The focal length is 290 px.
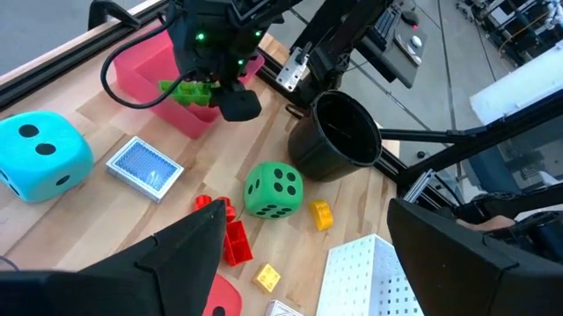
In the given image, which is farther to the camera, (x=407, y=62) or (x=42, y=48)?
(x=42, y=48)

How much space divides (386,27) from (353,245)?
913 mm

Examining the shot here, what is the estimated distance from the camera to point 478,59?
508.8 centimetres

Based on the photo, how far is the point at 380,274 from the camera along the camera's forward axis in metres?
0.56

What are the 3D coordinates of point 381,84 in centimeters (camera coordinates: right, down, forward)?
(101.2, -79.0, 294.9)

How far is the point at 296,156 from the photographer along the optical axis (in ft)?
1.96

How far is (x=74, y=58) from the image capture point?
1.481 ft

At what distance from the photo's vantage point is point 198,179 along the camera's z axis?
1.601 feet

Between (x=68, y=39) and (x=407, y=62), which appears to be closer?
(x=407, y=62)

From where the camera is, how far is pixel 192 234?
76 millimetres

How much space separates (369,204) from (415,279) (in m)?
0.63

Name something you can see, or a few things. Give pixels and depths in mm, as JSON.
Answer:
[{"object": "long green block", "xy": [188, 89], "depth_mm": 474}]

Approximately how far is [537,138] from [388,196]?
213.7 centimetres

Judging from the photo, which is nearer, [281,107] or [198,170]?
[198,170]

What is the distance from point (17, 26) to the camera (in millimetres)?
1248

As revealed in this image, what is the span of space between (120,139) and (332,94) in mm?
402

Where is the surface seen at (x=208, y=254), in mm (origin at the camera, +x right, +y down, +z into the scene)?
(-23, 29, 87)

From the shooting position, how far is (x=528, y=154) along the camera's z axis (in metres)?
2.19
